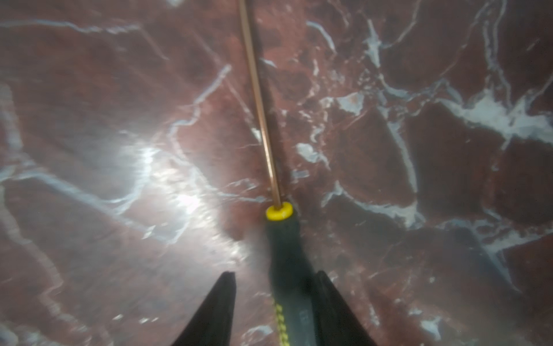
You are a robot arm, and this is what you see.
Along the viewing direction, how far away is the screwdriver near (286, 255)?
About 11.6 centimetres.
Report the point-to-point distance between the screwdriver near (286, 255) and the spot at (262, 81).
About 9.1 centimetres.
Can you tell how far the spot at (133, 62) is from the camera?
About 8.7 centimetres.
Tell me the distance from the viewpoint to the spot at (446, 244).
About 12.4 centimetres.
